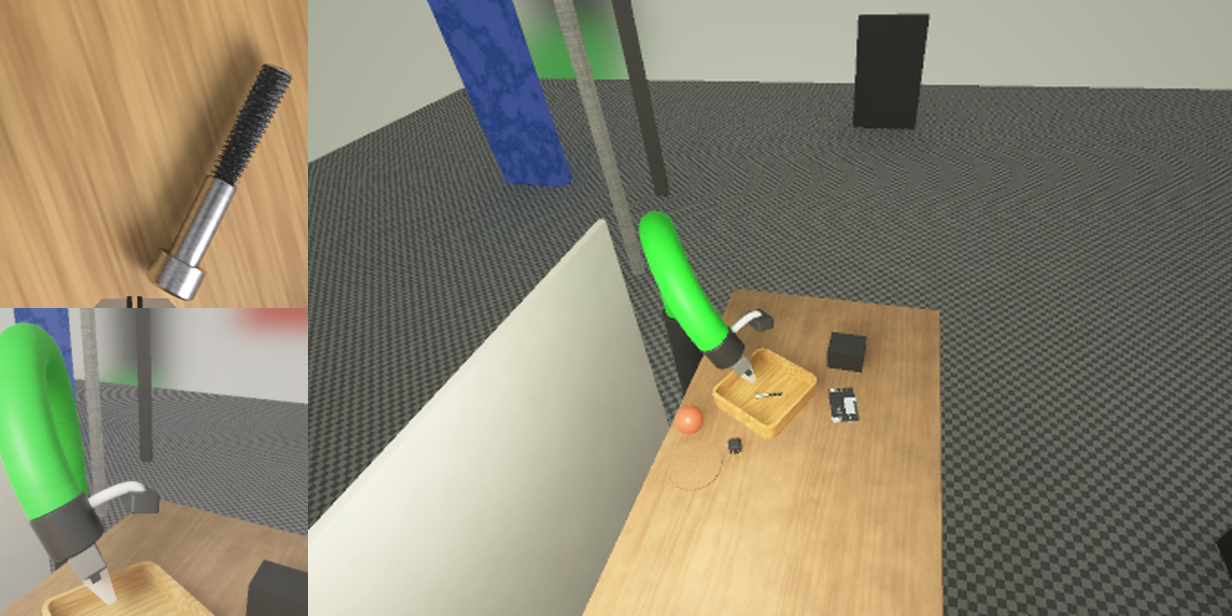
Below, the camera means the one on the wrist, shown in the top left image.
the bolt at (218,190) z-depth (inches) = 5.7
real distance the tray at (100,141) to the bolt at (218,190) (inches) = 1.1
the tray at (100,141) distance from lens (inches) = 5.6
